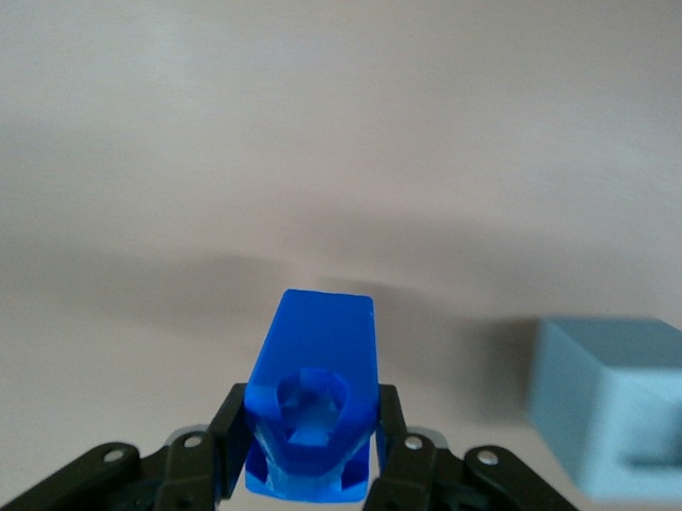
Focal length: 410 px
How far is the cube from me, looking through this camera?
~24.3 centimeters
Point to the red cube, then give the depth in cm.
no red cube visible
